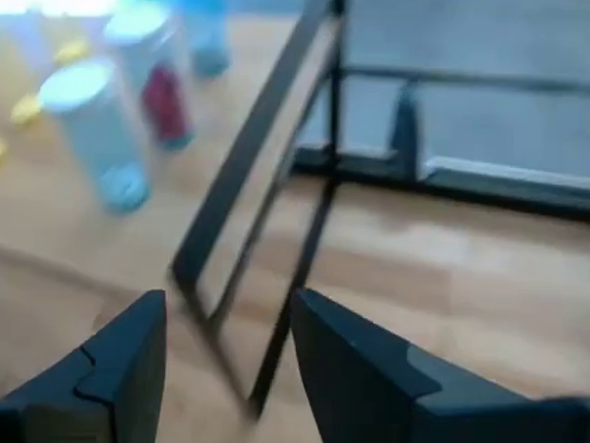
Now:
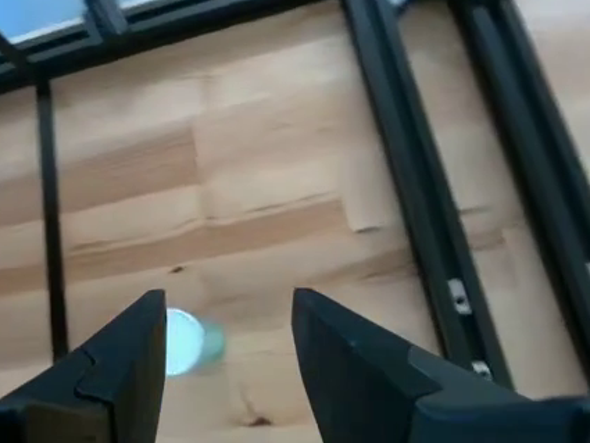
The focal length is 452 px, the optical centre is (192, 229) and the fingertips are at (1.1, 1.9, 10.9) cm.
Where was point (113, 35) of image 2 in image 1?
[412, 179]
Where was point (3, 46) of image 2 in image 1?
[337, 145]
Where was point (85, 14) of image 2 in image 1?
[400, 153]
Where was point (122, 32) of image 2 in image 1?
[420, 180]
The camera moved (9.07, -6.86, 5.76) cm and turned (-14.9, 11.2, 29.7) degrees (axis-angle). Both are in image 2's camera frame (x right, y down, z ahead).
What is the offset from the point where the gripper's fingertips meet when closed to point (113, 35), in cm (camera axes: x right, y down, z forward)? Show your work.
Match in image 1: (412, 179)
Lens distortion: small
Without the rotation = (412, 179) rotated by (14.9, -11.2, -29.7) degrees = (245, -20)
Disparity in x = 245 − 113 = 132 px
Pixels from centre = 245 − 192 = 53 px
Depth = (focal length × move right − pixels from centre × move ahead) / disparity = (452 × 9.07 − 53 × 5.76) / 132 = (4099.64 − 305.28) / 132 = 3794.36 / 132 = 28.7 cm
Right of the camera ≈ -5.1 cm
Down from the camera ≈ -12.5 cm
From the fingertips = (right, down, depth) − fingertips = (-5.1, -12.5, 28.7) − (1.1, 1.9, 10.9) = (-6.2, -14.4, 17.8) cm
Between the fingers? no
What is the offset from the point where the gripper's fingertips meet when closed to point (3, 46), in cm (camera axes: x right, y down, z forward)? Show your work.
Match in image 1: (337, 145)
Lens distortion: small
Without the rotation = (337, 145) rotated by (14.9, -11.2, -29.7) degrees = (162, -21)
Disparity in x = 162 − 3 = 159 px
Pixels from centre = 162 − 192 = -30 px
Depth = (focal length × move right − pixels from centre × move ahead) / disparity = (452 × 9.07 − (-30) × 5.76) / 159 = (4099.64 − (-172.8)) / 159 = 4272.44 / 159 = 26.9 cm
Right of the camera ≈ -11.4 cm
Down from the camera ≈ -11.0 cm
From the fingertips = (right, down, depth) − fingertips = (-11.4, -11.0, 26.9) − (1.1, 1.9, 10.9) = (-12.5, -12.9, 16.0) cm
Between the fingers? no
